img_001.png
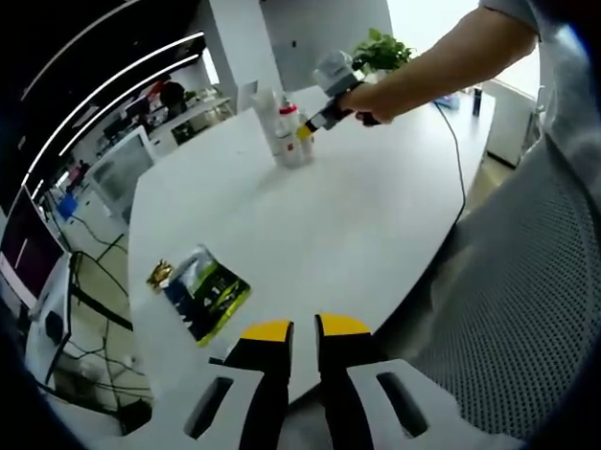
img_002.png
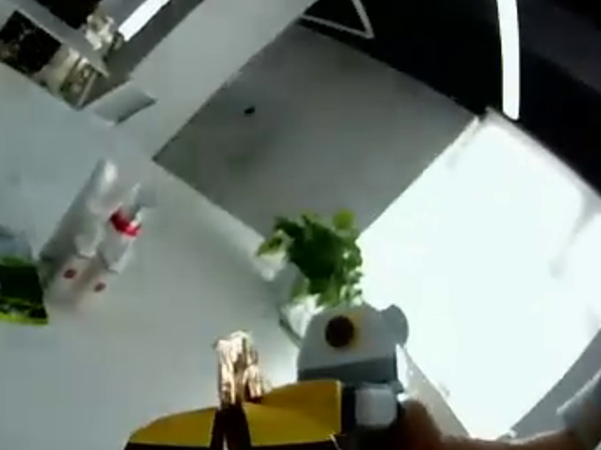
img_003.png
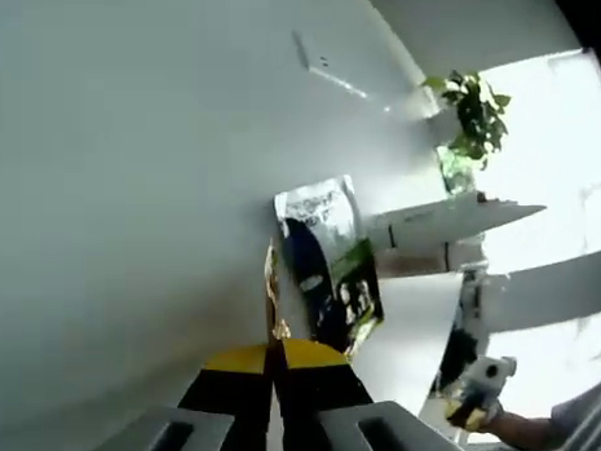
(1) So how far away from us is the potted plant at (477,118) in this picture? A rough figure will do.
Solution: Close to 32in.
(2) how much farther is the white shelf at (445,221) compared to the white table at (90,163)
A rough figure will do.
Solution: Roughly 5in farther from the camera.
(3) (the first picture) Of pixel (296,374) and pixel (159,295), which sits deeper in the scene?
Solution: It's pixel (159,295).
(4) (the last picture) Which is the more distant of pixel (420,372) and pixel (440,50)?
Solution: I think pixel (440,50).
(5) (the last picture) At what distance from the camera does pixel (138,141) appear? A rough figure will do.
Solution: Pixel (138,141) sits about 4in away.
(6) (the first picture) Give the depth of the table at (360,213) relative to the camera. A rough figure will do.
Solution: The camera is 12in from the table at (360,213).
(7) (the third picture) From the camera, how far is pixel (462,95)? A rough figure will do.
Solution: The camera is 32in from pixel (462,95).
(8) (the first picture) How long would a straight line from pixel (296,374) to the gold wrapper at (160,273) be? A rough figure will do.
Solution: Somewhere around 12in.
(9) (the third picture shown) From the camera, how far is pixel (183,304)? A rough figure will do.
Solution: Close to 5in.
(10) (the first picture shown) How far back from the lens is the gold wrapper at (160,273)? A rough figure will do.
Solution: 13in.
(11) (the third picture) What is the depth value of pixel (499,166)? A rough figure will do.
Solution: It's 77in away.
